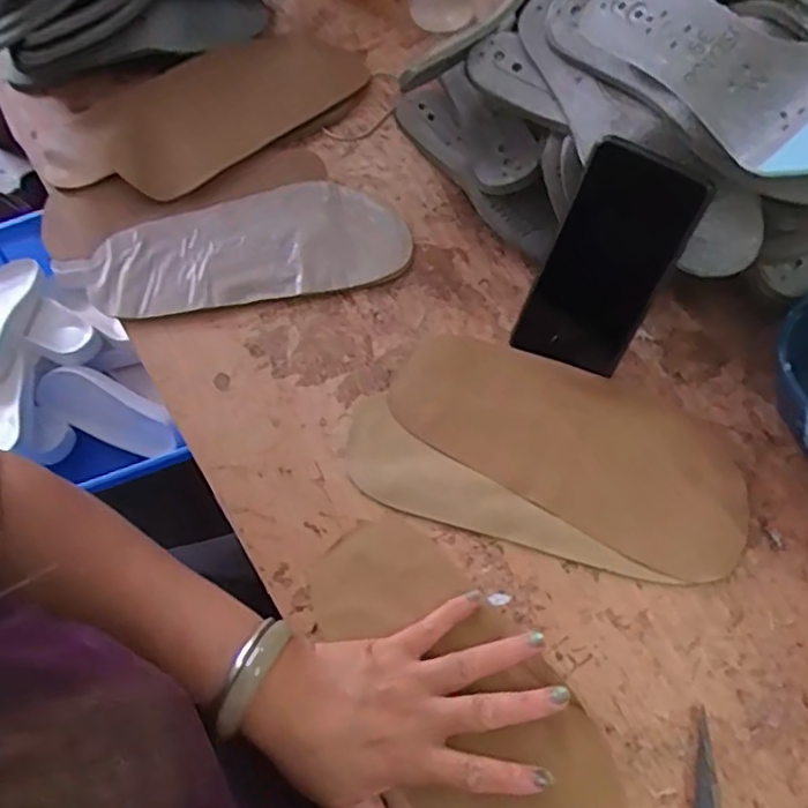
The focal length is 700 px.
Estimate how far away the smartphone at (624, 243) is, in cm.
46.0
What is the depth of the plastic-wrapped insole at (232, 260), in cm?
57.0
